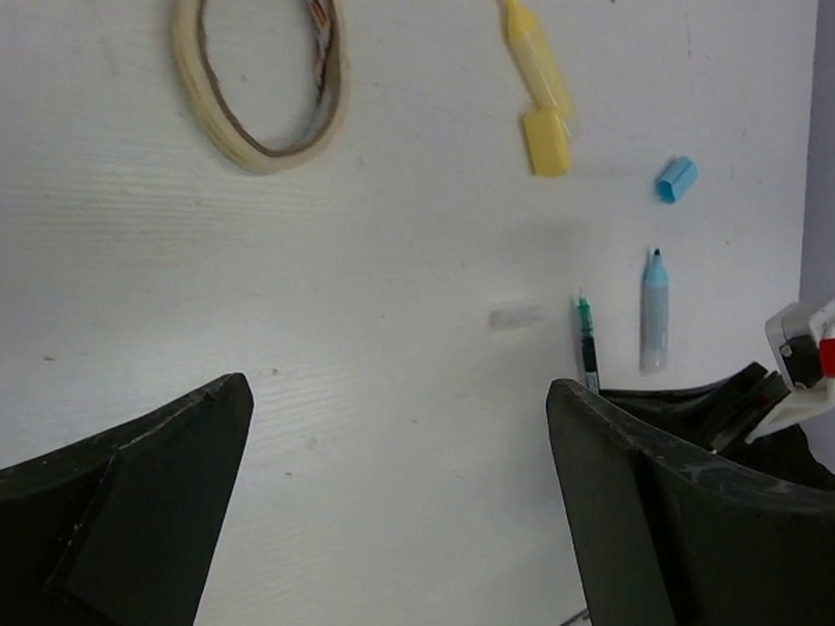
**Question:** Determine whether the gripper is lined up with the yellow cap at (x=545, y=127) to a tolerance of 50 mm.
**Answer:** No

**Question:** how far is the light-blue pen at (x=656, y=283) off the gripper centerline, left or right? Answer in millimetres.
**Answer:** Right: 201 mm

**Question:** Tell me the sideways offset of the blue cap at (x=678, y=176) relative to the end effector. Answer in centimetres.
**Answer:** Right: 21.9 cm

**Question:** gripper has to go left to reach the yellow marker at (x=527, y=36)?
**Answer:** No

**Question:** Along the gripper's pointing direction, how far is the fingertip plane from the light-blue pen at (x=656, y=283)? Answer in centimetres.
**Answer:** Around 23.0 cm

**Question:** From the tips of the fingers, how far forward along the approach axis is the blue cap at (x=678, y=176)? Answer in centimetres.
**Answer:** Around 29.7 cm

